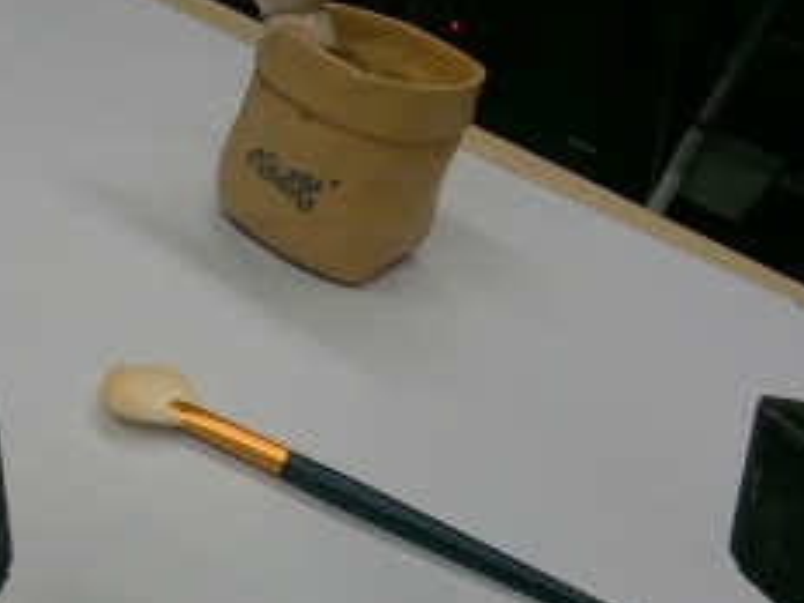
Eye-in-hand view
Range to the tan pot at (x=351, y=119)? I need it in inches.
9.4
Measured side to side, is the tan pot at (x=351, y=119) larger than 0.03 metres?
yes
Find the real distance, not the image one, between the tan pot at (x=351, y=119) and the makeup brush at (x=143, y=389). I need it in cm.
10.9
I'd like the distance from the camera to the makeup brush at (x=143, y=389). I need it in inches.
8.0
